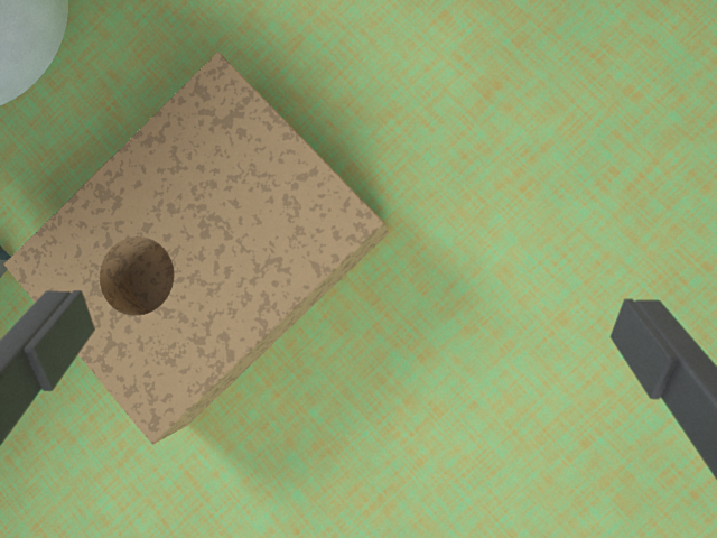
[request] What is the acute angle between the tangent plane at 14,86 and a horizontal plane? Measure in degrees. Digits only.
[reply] 69
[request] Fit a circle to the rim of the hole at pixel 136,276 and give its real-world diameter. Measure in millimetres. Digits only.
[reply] 29
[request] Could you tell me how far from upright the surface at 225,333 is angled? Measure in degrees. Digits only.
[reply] 90
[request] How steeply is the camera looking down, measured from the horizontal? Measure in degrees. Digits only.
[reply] 83
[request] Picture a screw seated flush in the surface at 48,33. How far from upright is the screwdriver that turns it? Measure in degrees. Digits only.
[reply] 71
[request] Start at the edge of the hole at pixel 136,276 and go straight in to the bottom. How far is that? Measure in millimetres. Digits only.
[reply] 21
